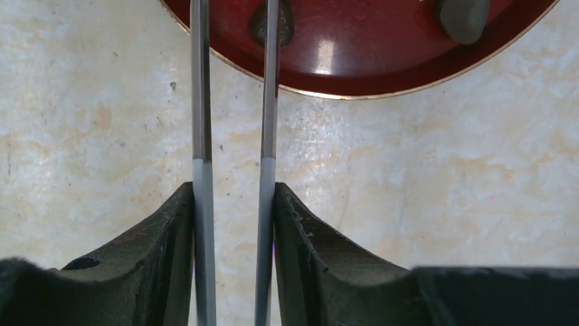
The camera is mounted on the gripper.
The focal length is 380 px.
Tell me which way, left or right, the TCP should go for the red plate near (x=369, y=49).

right

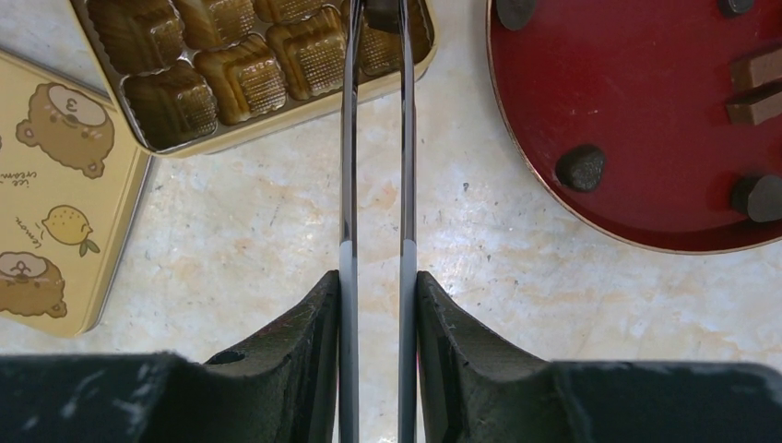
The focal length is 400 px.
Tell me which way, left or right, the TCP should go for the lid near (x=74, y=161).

left

